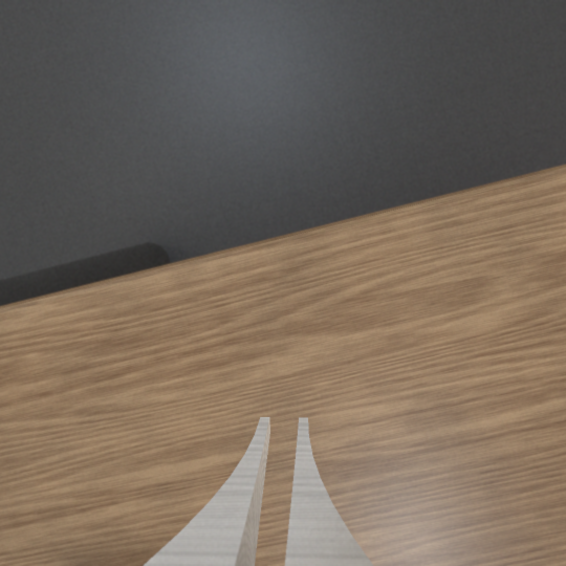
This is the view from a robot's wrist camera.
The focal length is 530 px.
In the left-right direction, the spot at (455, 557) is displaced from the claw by 80 mm to the right.
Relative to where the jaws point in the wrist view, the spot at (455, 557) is 126 mm down.
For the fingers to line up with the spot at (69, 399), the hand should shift 114 mm to the left.
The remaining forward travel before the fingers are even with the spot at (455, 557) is 77 mm.
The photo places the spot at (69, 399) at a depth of 263 mm.
